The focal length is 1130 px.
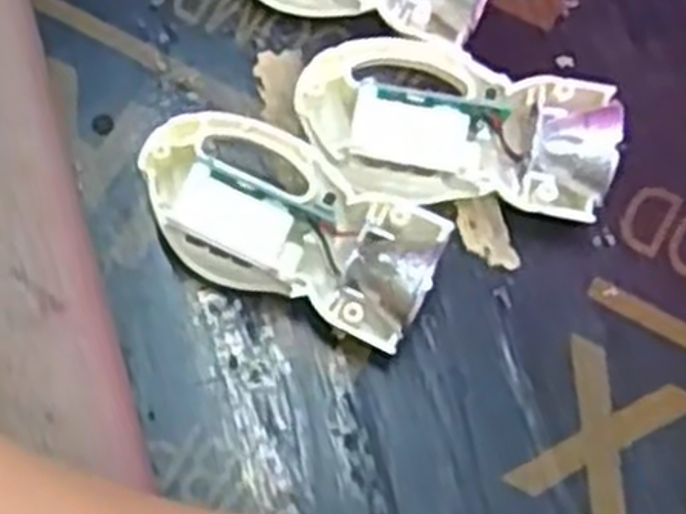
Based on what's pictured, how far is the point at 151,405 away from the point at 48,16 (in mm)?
97

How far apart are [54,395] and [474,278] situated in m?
0.096

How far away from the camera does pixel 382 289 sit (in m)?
0.236

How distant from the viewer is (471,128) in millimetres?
246

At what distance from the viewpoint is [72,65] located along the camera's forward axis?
0.263m

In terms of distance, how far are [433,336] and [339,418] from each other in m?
0.027

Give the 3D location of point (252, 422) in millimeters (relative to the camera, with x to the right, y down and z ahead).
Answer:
(-20, 36, 242)

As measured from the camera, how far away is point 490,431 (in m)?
0.246

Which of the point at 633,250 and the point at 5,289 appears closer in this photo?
the point at 5,289

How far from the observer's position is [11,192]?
24.1 centimetres

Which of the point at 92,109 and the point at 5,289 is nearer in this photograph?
the point at 5,289

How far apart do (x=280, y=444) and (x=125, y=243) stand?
0.057 meters

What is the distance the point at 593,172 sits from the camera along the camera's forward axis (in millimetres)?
246

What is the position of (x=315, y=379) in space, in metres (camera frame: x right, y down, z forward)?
(-0.006, 0.027, 0.247)

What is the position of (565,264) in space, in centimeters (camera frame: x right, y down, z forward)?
(4.8, 0.2, 25.9)

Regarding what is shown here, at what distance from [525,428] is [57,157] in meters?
0.119

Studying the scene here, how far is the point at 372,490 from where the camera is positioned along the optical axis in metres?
0.241

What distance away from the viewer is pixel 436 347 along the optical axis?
0.251m

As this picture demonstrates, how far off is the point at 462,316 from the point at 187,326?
0.060 m

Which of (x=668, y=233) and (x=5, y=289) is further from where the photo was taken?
(x=668, y=233)

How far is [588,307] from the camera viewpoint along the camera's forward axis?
0.256 meters
